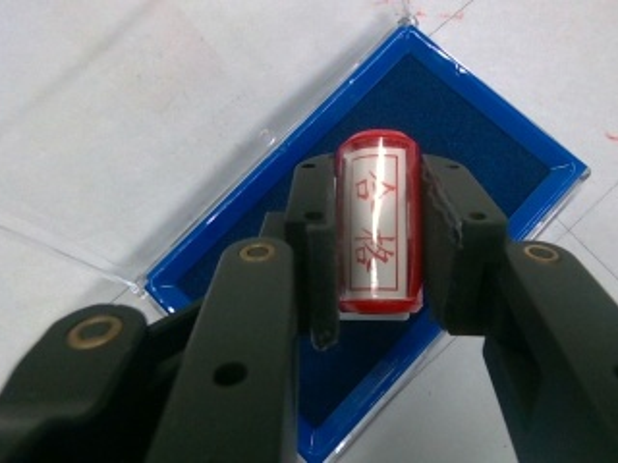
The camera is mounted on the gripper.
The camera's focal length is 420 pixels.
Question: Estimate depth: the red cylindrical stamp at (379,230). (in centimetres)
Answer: Maybe 10.3 centimetres.

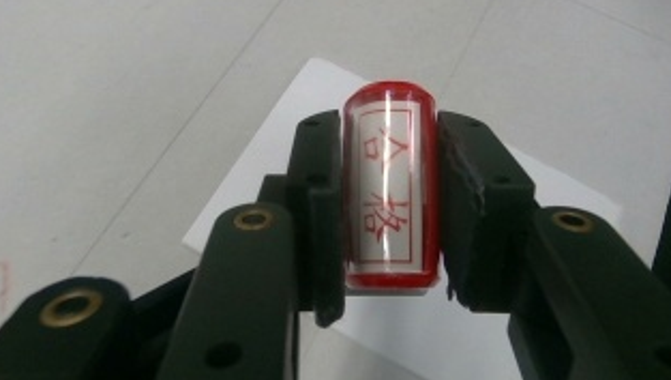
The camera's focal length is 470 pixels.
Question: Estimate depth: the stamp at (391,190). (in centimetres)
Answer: Maybe 10.3 centimetres.

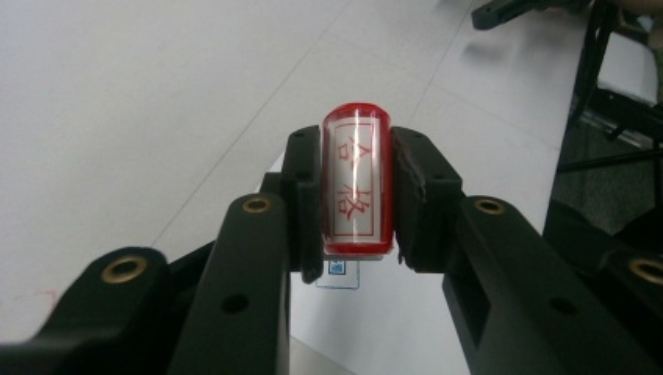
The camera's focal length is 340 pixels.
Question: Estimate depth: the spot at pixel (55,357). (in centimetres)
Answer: Maybe 4.0 centimetres.

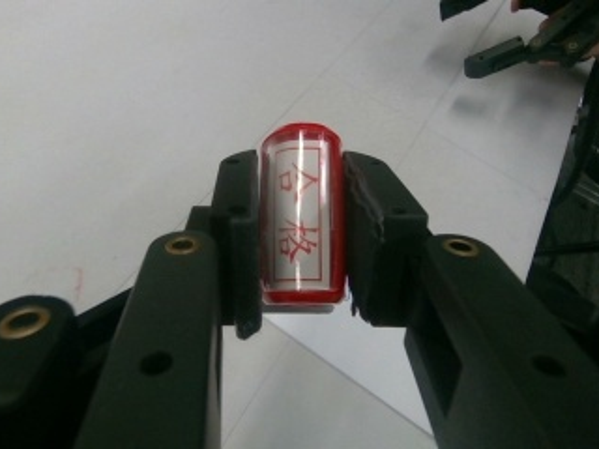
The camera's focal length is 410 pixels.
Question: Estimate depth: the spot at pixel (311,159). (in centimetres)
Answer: Maybe 10.6 centimetres.

